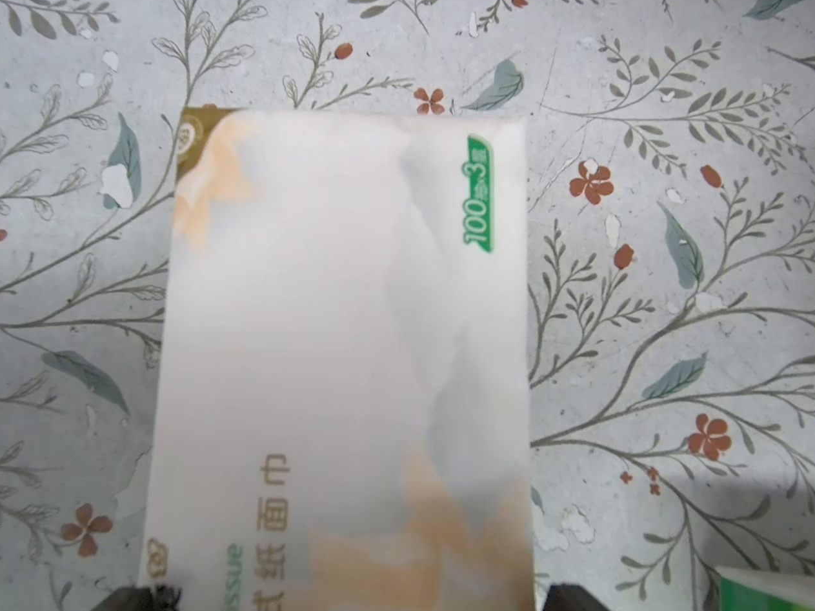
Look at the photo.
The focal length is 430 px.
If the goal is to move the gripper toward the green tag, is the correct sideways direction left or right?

right

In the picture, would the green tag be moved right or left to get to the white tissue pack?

left

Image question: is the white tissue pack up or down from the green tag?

down

